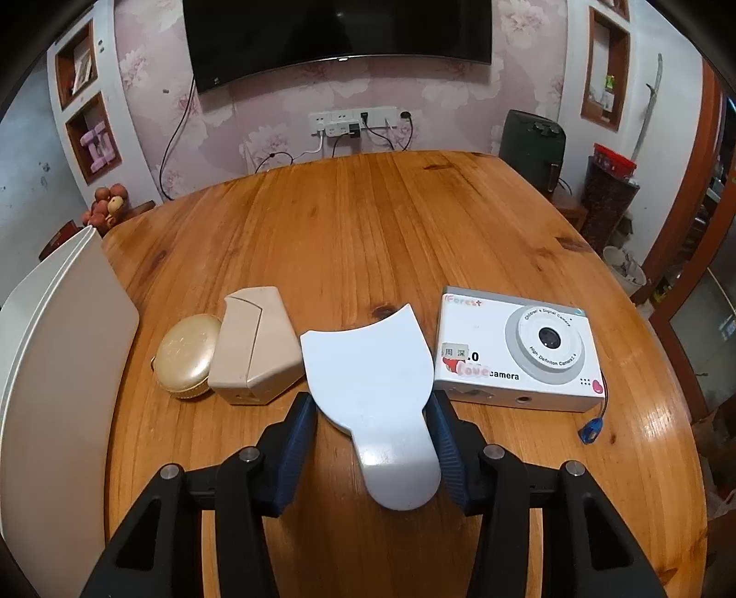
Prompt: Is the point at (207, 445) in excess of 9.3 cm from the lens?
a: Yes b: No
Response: a

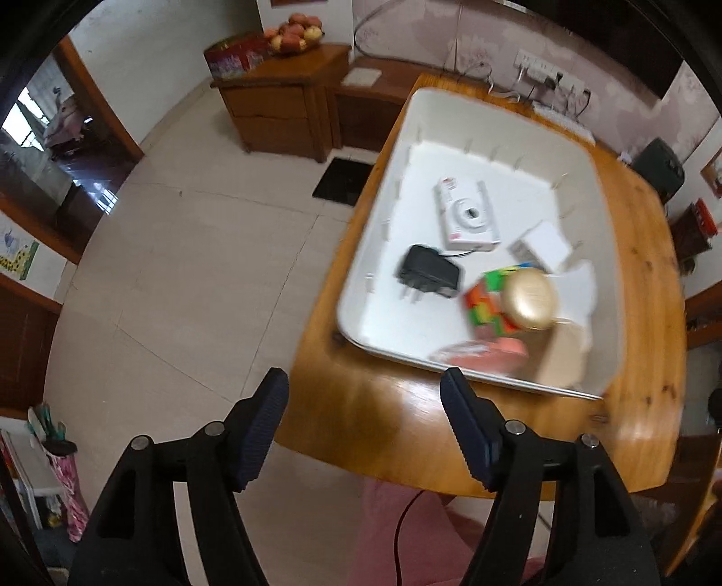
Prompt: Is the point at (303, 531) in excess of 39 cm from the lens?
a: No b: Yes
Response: b

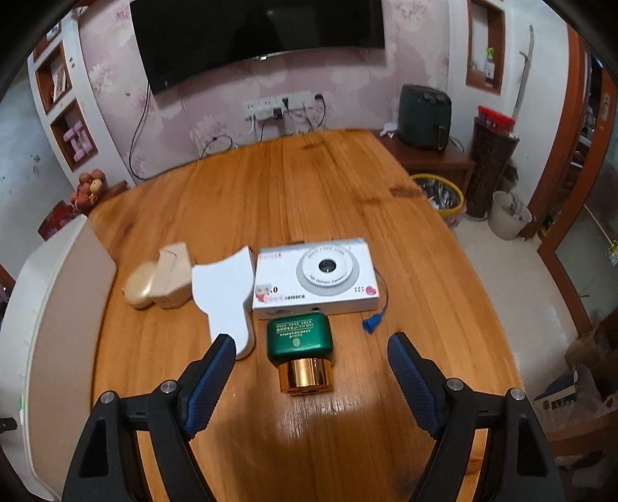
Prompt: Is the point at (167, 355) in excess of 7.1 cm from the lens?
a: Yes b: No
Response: a

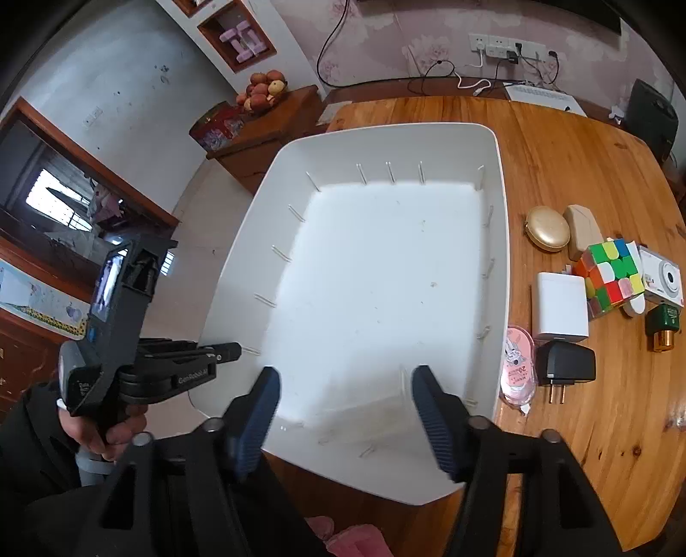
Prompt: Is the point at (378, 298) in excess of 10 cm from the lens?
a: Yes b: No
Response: a

